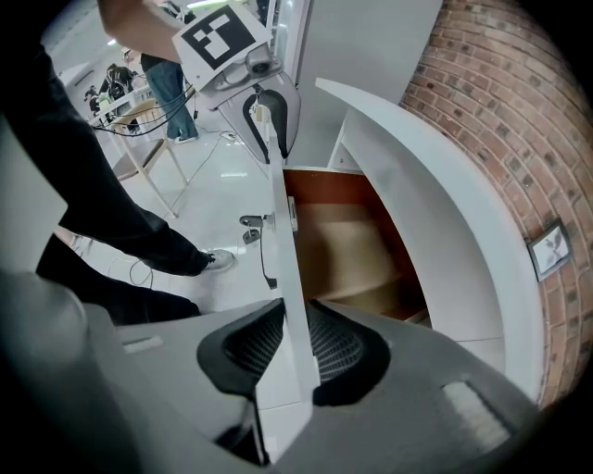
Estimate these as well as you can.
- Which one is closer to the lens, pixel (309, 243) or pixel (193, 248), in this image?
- Pixel (309, 243).
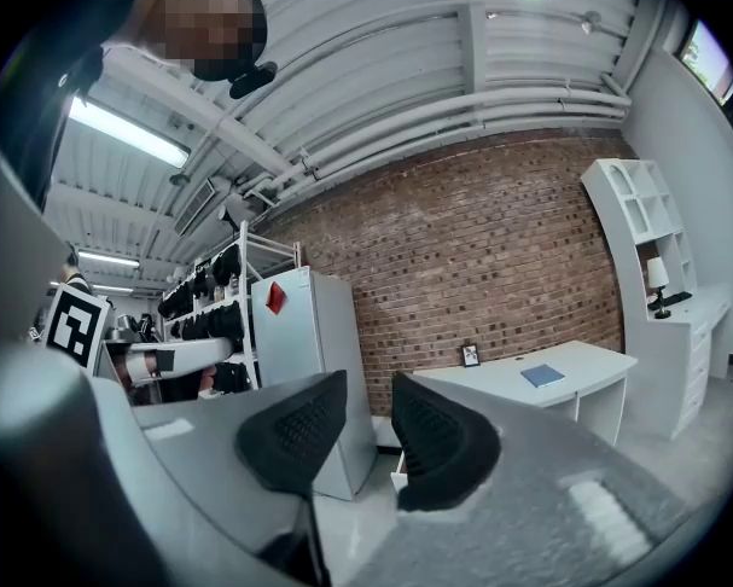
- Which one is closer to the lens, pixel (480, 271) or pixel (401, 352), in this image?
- Pixel (480, 271).
